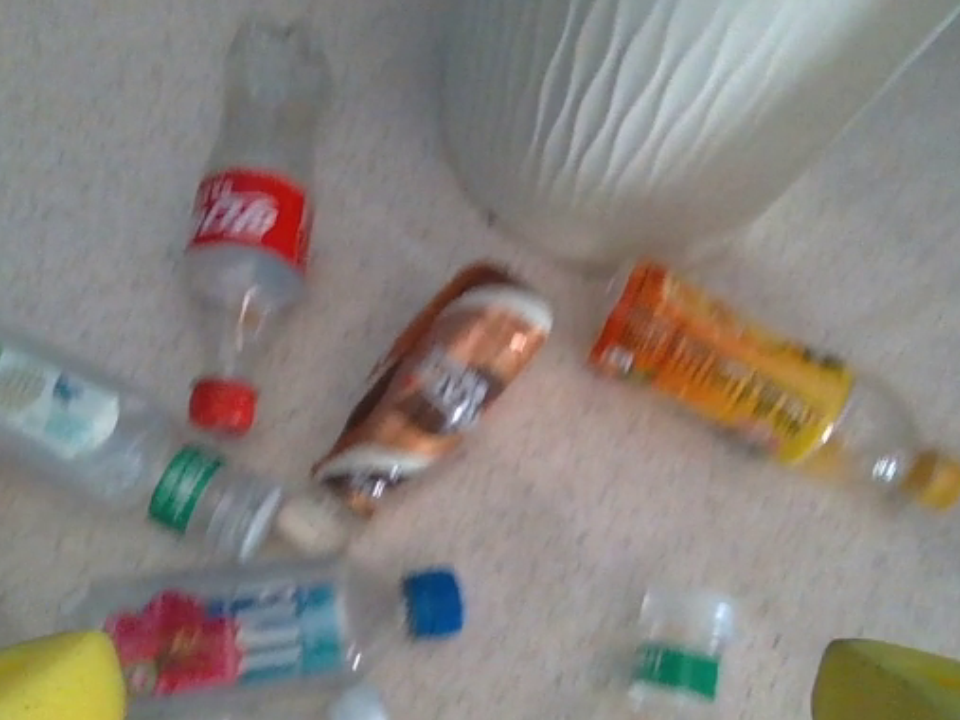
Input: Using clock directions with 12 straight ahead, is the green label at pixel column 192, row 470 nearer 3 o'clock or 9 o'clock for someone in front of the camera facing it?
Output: 3 o'clock
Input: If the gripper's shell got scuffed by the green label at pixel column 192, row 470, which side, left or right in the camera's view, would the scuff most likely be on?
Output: left
